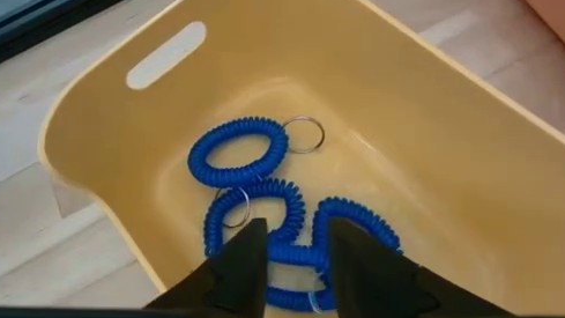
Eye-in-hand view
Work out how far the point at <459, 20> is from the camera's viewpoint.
24.7 cm
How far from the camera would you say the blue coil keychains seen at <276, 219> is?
20.2 cm
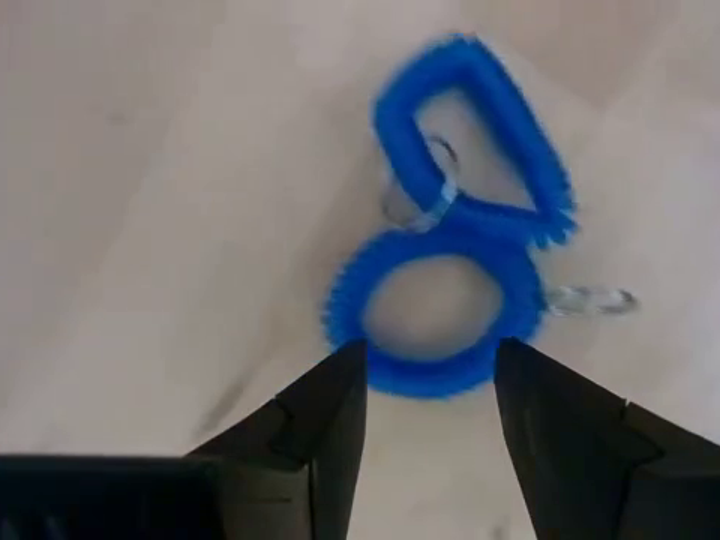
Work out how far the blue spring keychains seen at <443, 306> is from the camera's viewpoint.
13.5 cm
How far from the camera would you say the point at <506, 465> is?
14.2 cm
